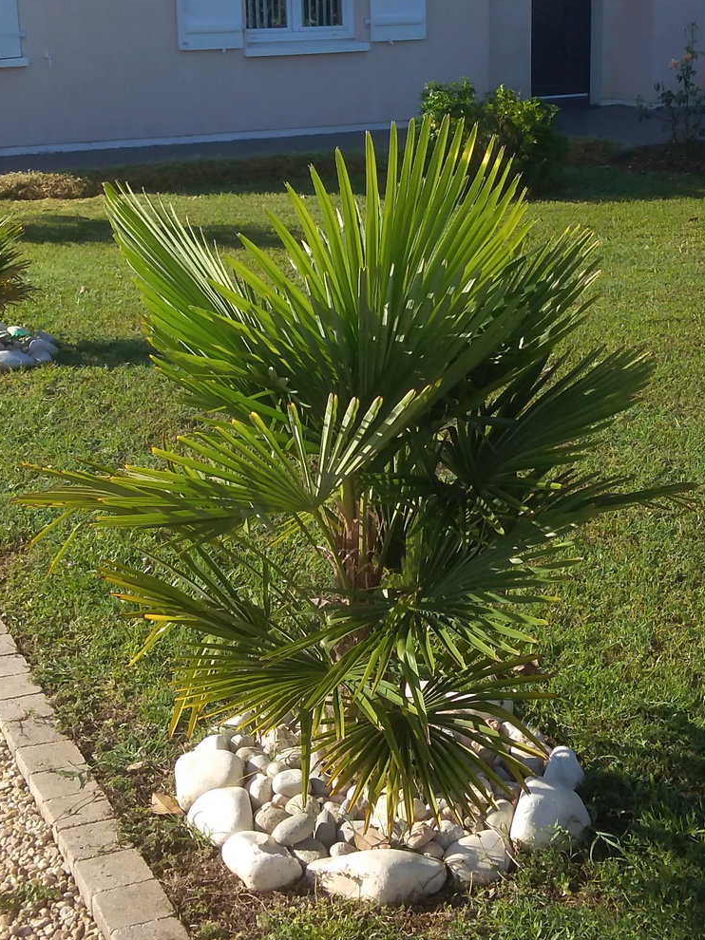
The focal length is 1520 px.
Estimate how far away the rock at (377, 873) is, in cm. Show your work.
Edges: (307, 872), (447, 879)
Real span ≈ 28.5 cm
Apparent span = √((447 - 307)² + (879 - 872)²) = 140 px
Distance from the camera = focal length · real span / apparent span = 1520 · 28.5 / 140 = 309.4 cm
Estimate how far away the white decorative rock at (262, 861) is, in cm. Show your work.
Edges: (232, 833), (286, 887)
Real span ≈ 13.8 cm
Apparent span = √((286 - 232)² + (887 - 833)²) = 76 px
Distance from the camera = focal length · real span / apparent span = 1520 · 13.8 / 76 = 276.0 cm
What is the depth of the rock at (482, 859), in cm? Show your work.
Edges: (450, 873), (507, 845)
Real span ≈ 13.0 cm
Apparent span = √((507 - 450)² + (873 - 845)²) = 64 px
Distance from the camera = focal length · real span / apparent span = 1520 · 13.0 / 64 = 308.8 cm
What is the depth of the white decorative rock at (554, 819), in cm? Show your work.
Edges: (510, 825), (590, 824)
Real span ≈ 15.1 cm
Apparent span = √((590 - 510)² + (825 - 824)²) = 80 px
Distance from the camera = focal length · real span / apparent span = 1520 · 15.1 / 80 = 286.9 cm
